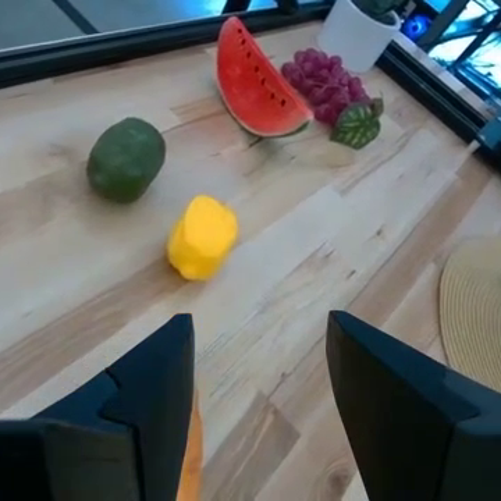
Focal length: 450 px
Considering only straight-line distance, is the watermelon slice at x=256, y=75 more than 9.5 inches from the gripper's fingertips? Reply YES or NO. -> YES
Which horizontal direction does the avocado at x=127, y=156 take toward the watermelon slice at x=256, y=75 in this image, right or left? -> right
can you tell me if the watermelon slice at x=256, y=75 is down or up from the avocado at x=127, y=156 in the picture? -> up
